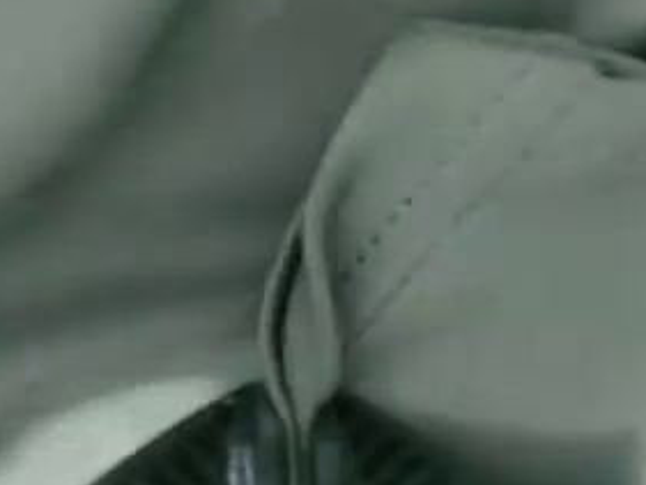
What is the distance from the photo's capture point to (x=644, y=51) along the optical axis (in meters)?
0.121

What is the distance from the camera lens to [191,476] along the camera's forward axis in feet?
0.364

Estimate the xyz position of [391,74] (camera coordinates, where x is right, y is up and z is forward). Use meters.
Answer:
(0.008, 0.019, 0.118)

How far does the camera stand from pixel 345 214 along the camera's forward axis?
12.4 centimetres

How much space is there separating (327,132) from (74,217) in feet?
0.101

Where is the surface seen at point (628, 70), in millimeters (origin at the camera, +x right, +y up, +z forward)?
(35, 20, 117)

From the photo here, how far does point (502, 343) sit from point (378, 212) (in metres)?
0.022

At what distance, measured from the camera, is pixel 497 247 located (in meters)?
0.123

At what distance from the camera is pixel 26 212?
0.384ft

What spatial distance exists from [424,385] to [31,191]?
0.168 ft

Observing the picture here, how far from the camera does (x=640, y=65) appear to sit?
0.118 m

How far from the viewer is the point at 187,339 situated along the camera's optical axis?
0.415ft

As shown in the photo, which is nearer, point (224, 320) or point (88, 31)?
point (88, 31)

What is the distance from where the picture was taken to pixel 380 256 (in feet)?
0.406

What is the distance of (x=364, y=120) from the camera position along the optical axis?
0.120 m

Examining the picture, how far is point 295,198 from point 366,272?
12 mm

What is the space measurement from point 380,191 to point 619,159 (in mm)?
28

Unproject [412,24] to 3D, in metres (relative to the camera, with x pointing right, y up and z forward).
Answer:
(0.010, 0.025, 0.118)
